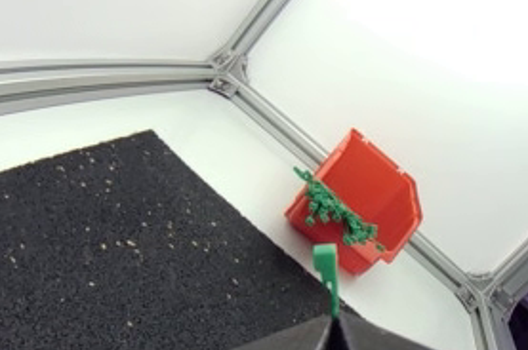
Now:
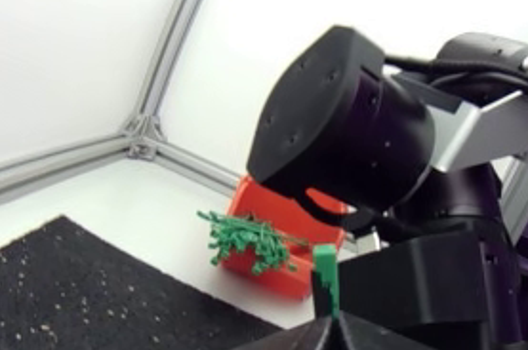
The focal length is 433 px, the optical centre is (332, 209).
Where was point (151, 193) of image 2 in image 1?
[227, 131]
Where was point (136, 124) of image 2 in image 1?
[224, 59]
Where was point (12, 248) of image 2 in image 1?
[100, 150]
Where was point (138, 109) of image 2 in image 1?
[230, 45]
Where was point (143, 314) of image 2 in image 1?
[224, 253]
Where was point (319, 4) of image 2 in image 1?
[434, 3]
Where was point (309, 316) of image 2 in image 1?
[359, 293]
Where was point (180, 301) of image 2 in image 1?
[256, 248]
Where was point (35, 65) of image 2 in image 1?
out of view
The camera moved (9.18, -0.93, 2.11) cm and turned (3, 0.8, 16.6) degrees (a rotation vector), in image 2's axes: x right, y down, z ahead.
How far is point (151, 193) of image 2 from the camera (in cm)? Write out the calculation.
In image 1: (227, 131)
Lens distortion: too large to triangulate
Estimated depth ≈ 66.9 cm
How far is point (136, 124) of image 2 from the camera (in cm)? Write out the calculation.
In image 1: (224, 59)
Lens distortion: too large to triangulate
Estimated depth ≈ 77.0 cm
